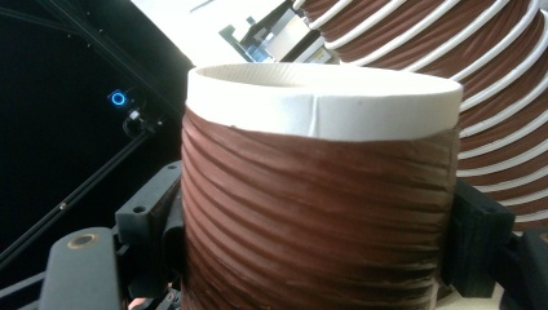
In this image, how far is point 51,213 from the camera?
1.033m

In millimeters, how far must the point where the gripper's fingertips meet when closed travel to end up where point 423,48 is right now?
77

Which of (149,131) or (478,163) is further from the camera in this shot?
(149,131)

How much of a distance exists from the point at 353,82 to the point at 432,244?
5.9cm

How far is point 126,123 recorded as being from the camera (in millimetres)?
1385

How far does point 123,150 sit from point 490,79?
4.735 ft

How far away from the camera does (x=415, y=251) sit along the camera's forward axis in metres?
0.062

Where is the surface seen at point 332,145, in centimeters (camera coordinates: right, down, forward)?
(1.1, -0.2, 5.1)

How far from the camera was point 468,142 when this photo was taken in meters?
0.143

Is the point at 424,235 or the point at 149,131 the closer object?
the point at 424,235

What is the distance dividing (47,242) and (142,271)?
122.7 centimetres

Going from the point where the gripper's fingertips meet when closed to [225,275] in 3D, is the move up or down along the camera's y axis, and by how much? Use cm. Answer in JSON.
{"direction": "down", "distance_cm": 2.0}

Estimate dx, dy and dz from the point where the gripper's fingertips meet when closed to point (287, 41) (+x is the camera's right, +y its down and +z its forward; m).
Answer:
(0.064, -0.613, 1.389)

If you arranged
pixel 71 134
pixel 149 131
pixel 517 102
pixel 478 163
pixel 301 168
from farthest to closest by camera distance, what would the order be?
pixel 149 131 → pixel 71 134 → pixel 478 163 → pixel 517 102 → pixel 301 168

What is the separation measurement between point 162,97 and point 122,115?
211 mm

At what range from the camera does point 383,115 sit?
51 millimetres

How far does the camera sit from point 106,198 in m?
1.223

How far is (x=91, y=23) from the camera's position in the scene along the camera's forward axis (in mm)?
1353

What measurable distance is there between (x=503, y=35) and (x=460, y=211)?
0.302 ft

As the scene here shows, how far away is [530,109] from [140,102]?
5.082ft

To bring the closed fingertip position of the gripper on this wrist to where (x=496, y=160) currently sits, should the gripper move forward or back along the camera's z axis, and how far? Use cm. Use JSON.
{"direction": "forward", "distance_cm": 3.0}

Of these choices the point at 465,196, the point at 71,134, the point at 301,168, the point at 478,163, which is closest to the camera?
the point at 301,168

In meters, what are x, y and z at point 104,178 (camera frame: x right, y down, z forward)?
(-0.751, 0.104, 1.238)

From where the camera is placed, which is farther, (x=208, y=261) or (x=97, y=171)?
(x=97, y=171)

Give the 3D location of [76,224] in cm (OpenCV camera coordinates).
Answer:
(-77.0, 26.9, 109.2)

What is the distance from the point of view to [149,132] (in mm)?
1415

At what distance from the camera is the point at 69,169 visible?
116.7cm
